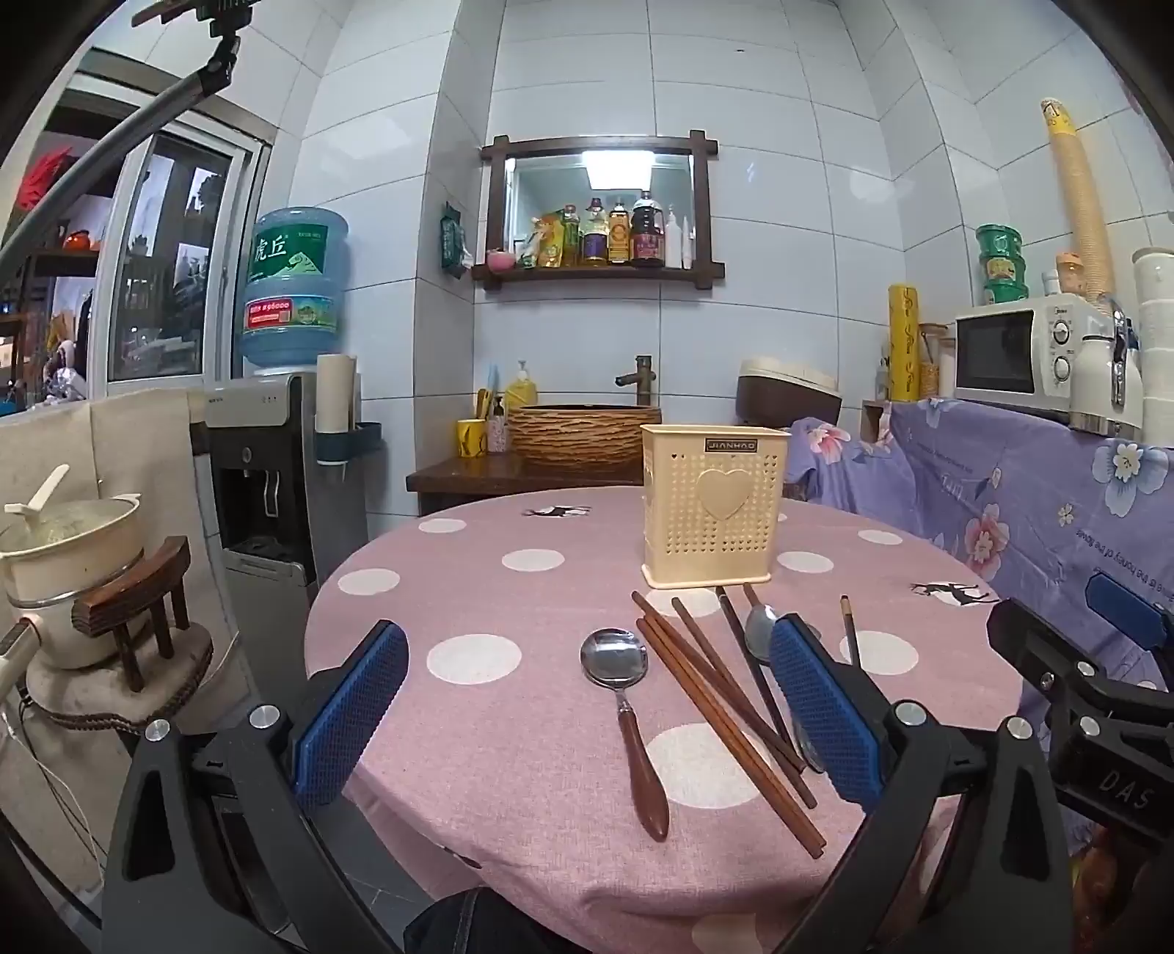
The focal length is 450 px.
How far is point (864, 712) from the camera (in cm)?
6.3
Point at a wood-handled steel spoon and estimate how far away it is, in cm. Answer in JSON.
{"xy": [613, 657], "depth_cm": 28.9}
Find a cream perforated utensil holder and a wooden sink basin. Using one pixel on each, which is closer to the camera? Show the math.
Cream perforated utensil holder: pixel (711, 481), depth ≈ 41.1 cm
Wooden sink basin: pixel (556, 435), depth ≈ 98.2 cm
Compare the depths: 41.1 < 98.2
Closer: cream perforated utensil holder
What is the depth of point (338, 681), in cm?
7.4
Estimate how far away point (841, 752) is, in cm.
6.4
